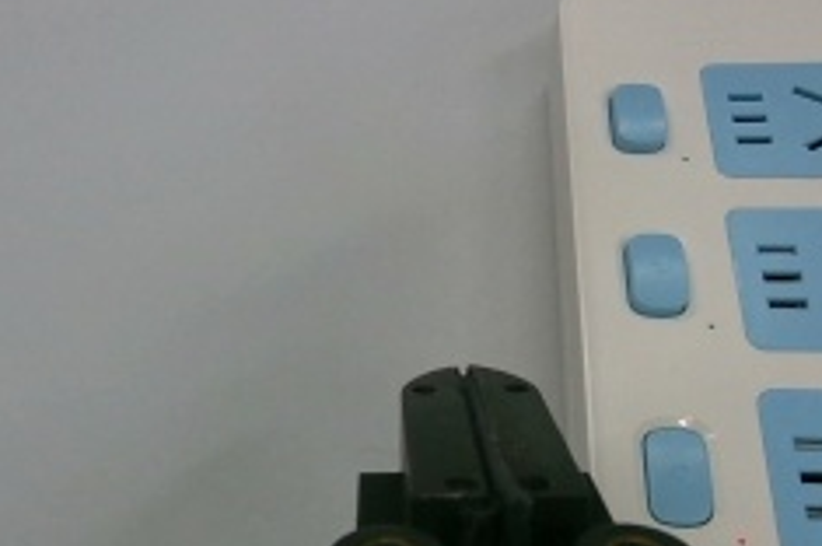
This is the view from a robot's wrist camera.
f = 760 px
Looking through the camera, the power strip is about 14.0 cm away.
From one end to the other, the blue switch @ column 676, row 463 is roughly 1.8 cm.
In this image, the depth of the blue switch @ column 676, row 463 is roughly 14.0 cm.
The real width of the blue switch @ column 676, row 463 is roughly 1.1 cm.
